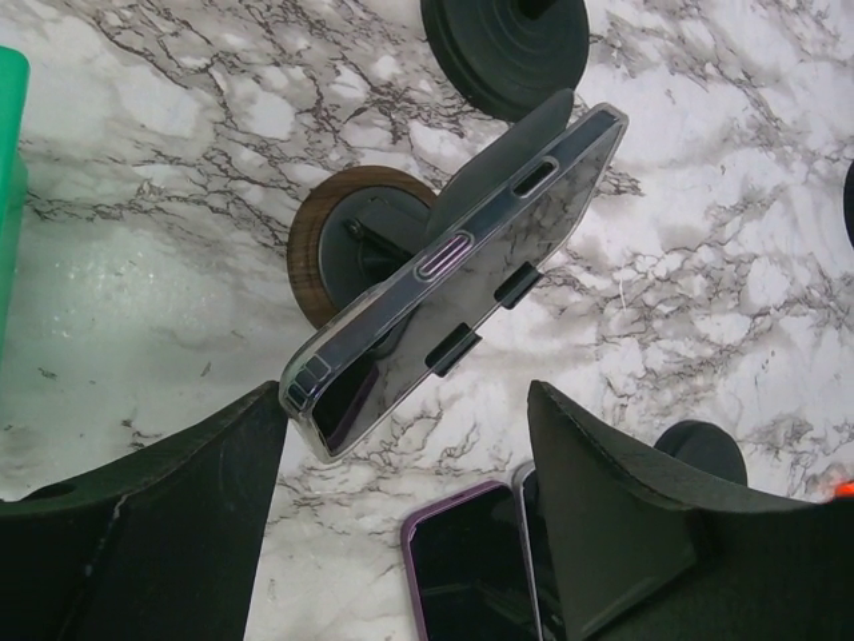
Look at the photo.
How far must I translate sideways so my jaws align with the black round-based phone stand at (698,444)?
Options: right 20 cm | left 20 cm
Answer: right 20 cm
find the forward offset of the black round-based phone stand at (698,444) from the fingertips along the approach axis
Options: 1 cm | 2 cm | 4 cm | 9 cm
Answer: 9 cm
